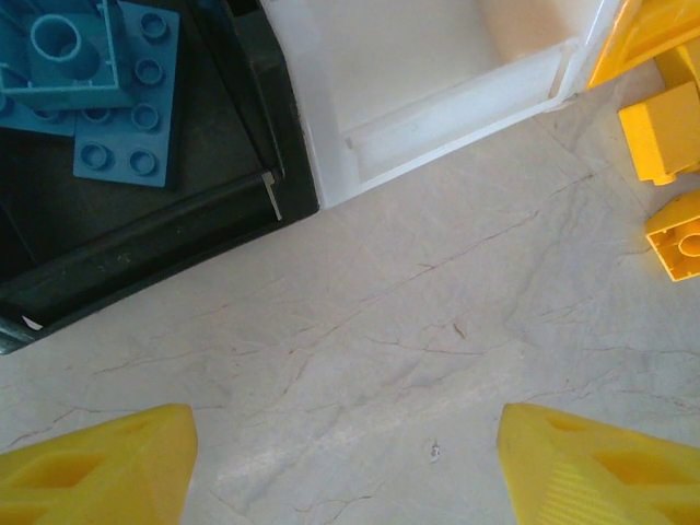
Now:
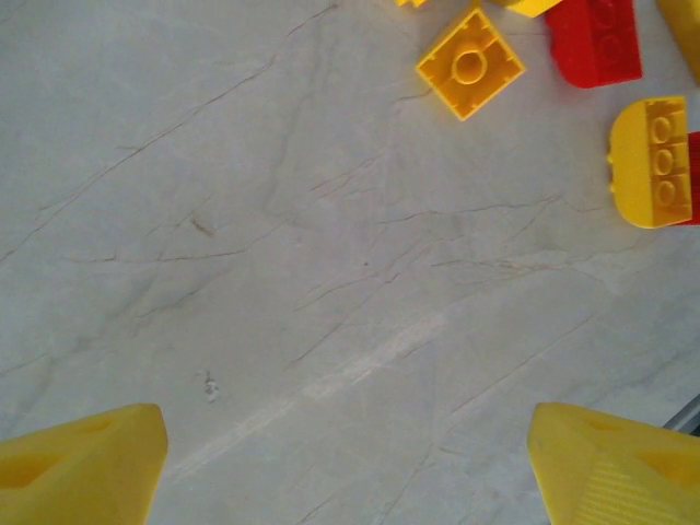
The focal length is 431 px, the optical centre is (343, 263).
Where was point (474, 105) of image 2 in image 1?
[689, 273]
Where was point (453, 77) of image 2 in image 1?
[676, 246]
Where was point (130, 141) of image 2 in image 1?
[428, 261]
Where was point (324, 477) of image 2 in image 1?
out of view
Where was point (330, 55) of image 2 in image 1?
[579, 213]
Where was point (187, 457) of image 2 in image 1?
[406, 500]
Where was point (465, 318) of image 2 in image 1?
hidden
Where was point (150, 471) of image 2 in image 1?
on the gripper
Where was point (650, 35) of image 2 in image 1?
out of view
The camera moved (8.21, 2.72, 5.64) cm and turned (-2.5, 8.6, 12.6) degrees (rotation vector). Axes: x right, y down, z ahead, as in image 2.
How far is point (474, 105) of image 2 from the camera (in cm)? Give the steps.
Match in image 1: (689, 273)
Lens distortion: small
Without the rotation = (689, 273) rotated by (2.5, -8.6, -12.6) degrees = (587, 192)
Shift in x = 587 − 474 = 113 px
Pixels from centre = 587 − 343 = 244 px
Depth = (focal length × move right − pixels from centre × move ahead) ÷ shift = (431 × 8.21 − 244 × 5.64) ÷ 113 = (3538.51 − 1376.16) ÷ 113 = 2162.35 ÷ 113 = 19.1 cm
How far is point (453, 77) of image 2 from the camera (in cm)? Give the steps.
Match in image 1: (676, 246)
Lens distortion: small
Without the rotation = (676, 246) rotated by (2.5, -8.6, -12.6) degrees = (573, 170)
Shift in x = 573 − 453 = 120 px
Pixels from centre = 573 − 343 = 230 px
Depth = (focal length × move right − pixels from centre × move ahead) ÷ shift = (431 × 8.21 − 230 × 5.64) ÷ 120 = (3538.51 − 1297.2) ÷ 120 = 2241.31 ÷ 120 = 18.7 cm
